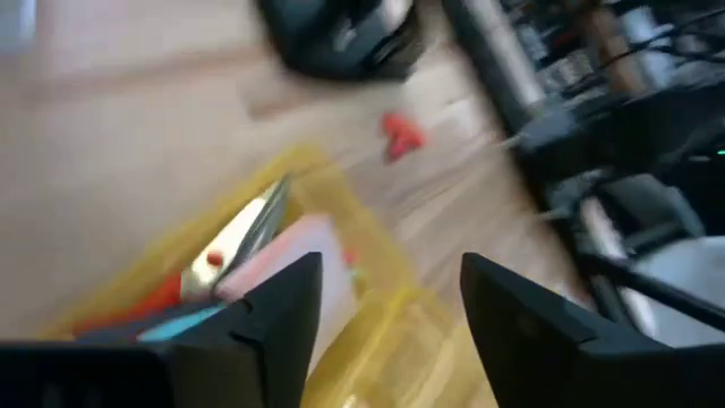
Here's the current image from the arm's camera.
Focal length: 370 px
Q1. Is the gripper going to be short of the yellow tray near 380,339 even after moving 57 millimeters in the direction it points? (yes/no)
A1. Yes

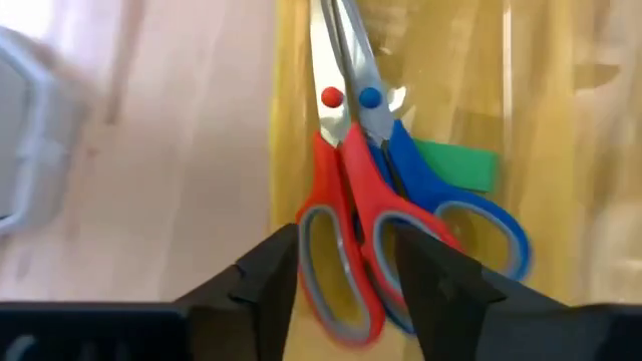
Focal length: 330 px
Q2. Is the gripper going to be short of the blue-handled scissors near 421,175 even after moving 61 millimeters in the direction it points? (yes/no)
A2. No

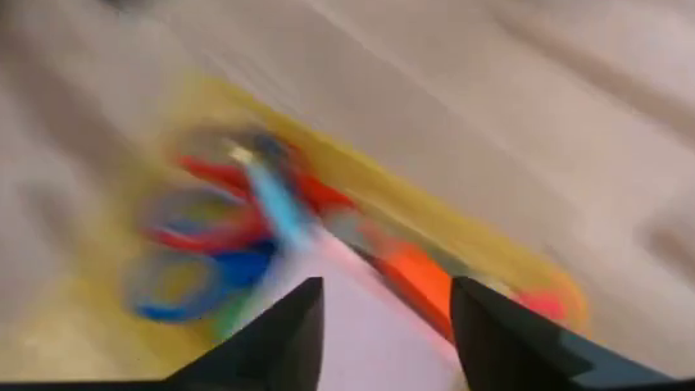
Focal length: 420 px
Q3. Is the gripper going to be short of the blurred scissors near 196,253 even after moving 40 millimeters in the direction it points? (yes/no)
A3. Yes

